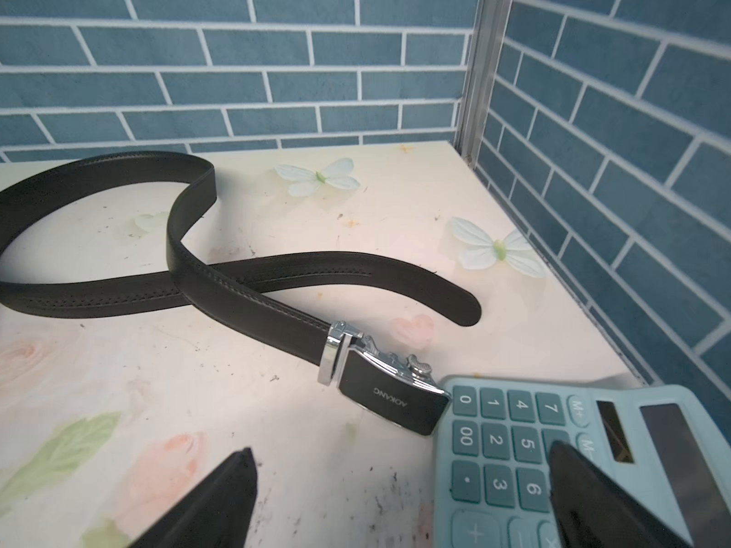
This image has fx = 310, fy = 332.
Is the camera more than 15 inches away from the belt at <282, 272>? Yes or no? No.
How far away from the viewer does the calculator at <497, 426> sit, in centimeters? 18.0 centimeters from the camera.
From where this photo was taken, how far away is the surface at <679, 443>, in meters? It's 0.159 meters away.
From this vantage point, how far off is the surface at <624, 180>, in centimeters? The camera is 26.4 centimeters from the surface at <624, 180>.
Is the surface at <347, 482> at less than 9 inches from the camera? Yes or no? Yes.
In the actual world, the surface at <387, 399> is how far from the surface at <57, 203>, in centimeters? I get 41.1 centimeters.
